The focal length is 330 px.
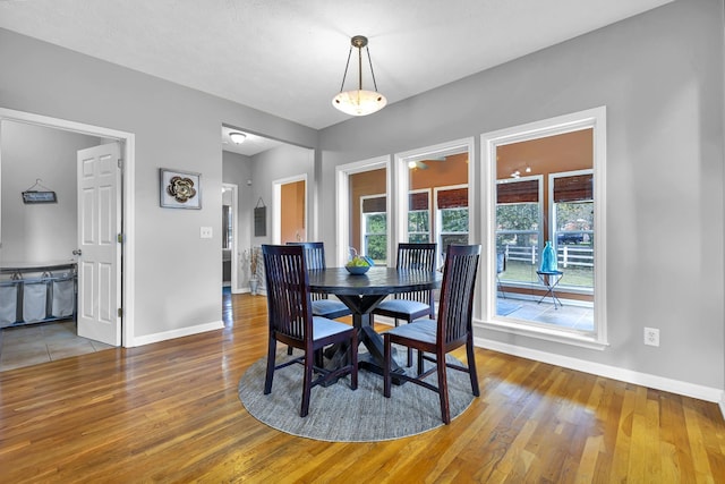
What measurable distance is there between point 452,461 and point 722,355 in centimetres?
196

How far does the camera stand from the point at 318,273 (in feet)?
8.63

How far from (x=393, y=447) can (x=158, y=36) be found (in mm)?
3369

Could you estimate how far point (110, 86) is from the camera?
3.04 m

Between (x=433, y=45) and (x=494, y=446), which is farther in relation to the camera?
(x=433, y=45)

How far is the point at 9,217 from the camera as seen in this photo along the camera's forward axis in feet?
13.2

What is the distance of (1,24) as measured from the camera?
2496 mm

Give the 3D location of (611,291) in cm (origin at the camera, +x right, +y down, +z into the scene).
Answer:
(188, 38, 250)

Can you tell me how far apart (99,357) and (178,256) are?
43.4 inches

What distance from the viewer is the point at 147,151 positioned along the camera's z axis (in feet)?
10.7

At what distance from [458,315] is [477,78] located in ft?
7.95

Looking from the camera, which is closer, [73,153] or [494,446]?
[494,446]

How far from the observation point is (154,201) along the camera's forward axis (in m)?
3.32

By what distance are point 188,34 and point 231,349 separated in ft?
8.88

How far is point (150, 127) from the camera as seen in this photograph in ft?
10.8

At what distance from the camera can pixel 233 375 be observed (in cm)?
251

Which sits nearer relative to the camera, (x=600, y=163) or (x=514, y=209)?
(x=600, y=163)

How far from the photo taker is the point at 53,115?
2750mm

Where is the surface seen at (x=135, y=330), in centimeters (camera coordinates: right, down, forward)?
(-220, 85, 320)

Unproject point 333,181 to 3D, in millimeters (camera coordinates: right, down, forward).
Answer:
(-408, -848, 4672)

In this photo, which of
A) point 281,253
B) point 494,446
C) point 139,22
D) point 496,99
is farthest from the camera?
point 496,99

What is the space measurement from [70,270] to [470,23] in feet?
16.9

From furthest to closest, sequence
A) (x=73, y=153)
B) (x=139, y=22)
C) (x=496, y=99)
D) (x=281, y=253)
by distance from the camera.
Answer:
(x=73, y=153), (x=496, y=99), (x=139, y=22), (x=281, y=253)
